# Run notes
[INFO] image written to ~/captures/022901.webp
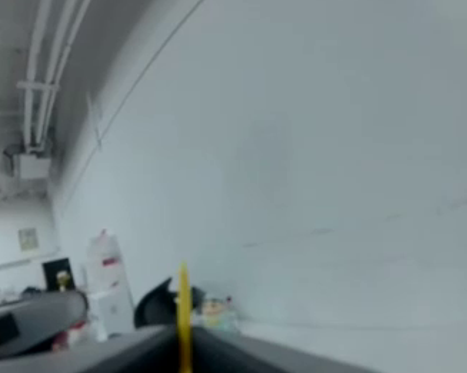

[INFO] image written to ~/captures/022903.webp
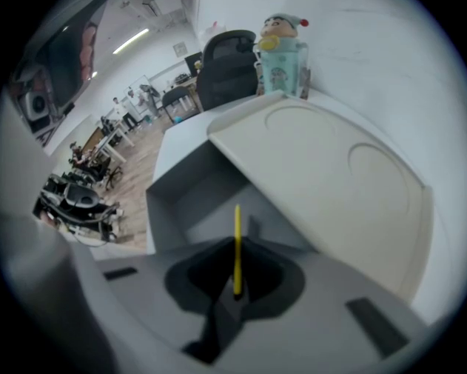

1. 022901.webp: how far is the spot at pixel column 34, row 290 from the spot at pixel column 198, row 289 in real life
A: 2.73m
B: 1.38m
A
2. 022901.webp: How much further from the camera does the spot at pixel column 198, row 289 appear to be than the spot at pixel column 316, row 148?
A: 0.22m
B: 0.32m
B
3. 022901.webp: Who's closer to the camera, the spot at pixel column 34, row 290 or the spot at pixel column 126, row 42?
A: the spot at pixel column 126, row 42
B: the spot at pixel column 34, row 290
A
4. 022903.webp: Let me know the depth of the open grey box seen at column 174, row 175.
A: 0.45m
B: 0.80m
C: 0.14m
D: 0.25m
C
